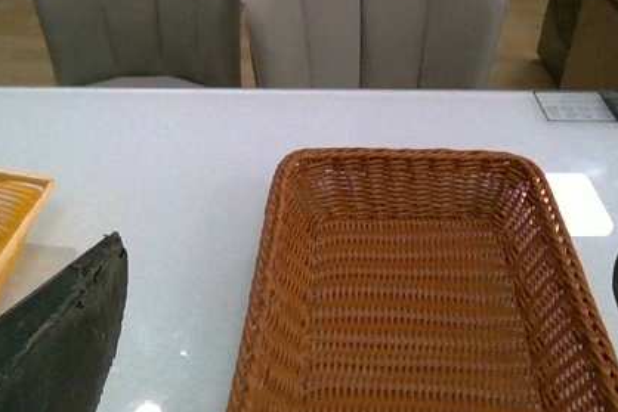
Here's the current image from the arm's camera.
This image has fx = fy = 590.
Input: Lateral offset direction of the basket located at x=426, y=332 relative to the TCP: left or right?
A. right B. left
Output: A.
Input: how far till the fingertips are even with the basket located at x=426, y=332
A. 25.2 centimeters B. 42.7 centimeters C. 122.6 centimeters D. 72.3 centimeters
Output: A.
